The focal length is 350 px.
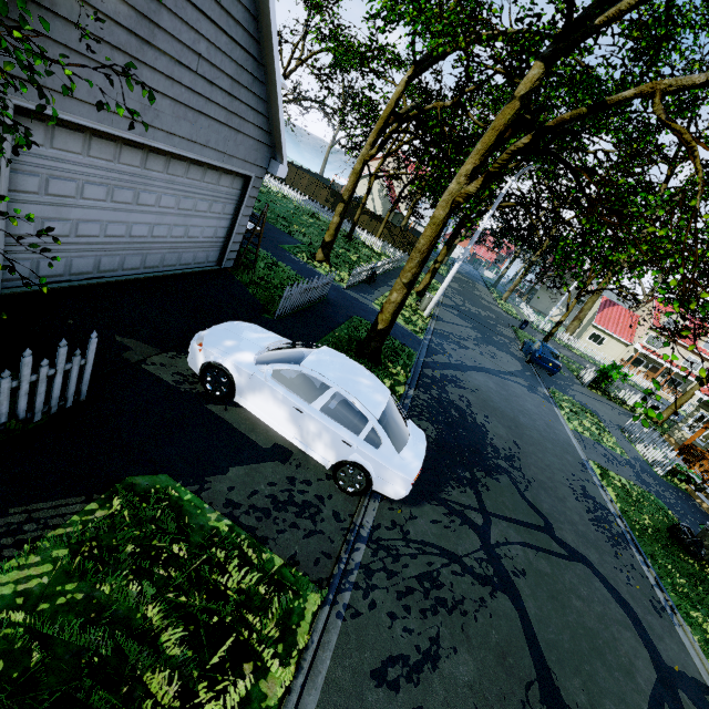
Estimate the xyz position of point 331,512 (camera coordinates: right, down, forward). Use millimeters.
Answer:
(-348, 2416, 5426)

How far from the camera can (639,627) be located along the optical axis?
21.6ft

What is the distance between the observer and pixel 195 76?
580 cm

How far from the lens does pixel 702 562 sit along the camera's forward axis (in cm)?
982

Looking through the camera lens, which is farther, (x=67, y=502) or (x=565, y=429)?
(x=565, y=429)

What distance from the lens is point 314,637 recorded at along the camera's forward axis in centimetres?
388

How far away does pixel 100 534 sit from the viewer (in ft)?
12.1

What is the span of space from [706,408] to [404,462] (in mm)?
23888

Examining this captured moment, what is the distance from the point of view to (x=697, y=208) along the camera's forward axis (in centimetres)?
473

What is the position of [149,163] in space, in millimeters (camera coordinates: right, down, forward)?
(-3501, -3255, 6039)

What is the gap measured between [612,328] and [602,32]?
1838 inches

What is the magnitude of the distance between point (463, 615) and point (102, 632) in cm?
441

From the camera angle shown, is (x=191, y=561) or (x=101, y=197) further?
(x=101, y=197)

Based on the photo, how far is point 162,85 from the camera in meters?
5.39

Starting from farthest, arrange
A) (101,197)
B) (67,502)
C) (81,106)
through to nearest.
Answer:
(101,197)
(81,106)
(67,502)

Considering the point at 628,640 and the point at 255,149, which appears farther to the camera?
the point at 255,149

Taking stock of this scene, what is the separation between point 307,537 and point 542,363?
19.9 meters

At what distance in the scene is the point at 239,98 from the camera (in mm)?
6867

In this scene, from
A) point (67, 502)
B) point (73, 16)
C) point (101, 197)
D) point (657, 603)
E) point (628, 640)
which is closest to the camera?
point (67, 502)

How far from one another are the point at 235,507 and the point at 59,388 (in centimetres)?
263

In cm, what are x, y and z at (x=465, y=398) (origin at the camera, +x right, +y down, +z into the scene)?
(380, 149, 1209)

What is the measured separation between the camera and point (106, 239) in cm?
613

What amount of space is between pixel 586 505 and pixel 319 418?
8612mm
